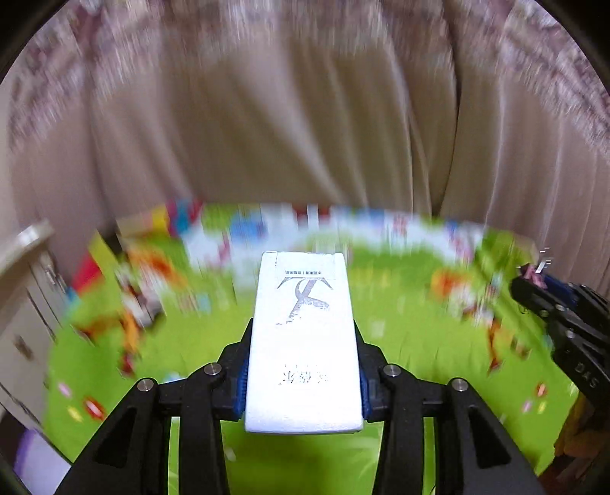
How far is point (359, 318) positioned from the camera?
1.145 feet

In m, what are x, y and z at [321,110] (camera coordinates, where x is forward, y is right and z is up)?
(0.426, 0.044, 0.326)

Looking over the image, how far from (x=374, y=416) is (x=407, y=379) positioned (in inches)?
0.70

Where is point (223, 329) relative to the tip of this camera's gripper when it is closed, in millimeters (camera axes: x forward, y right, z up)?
(195, -114, -64)

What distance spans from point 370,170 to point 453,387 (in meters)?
0.534

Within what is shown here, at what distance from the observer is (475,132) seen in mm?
375

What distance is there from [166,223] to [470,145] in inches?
29.27

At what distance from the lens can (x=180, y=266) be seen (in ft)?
1.499

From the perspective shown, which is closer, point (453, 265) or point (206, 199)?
point (453, 265)

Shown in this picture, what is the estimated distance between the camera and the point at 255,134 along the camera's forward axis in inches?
17.60

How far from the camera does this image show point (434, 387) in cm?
6.8

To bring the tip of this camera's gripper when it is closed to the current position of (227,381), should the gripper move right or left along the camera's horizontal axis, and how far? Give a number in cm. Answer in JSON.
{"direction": "left", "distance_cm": 2.6}

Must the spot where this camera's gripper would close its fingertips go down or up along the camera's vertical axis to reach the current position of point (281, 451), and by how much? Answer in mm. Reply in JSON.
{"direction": "down", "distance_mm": 149}

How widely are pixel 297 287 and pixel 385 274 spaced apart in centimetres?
39.7

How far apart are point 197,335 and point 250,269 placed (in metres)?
0.198

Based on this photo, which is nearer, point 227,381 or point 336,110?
point 227,381

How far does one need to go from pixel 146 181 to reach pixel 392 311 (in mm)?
622

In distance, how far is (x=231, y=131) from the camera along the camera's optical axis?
1.450 ft

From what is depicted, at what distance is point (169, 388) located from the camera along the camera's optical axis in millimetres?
68

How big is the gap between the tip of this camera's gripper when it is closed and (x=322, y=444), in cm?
15.6

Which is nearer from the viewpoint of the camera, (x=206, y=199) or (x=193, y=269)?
(x=193, y=269)

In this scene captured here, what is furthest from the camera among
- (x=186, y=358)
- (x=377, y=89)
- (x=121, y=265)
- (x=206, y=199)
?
(x=206, y=199)

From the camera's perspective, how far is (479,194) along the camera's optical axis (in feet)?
1.555

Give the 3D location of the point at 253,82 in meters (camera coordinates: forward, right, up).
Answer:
(0.369, -0.097, 0.371)

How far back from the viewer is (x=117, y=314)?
0.277m

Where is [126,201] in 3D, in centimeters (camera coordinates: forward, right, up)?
(44.9, -43.4, 15.4)

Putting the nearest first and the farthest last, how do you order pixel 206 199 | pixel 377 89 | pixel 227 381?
pixel 227 381 → pixel 377 89 → pixel 206 199
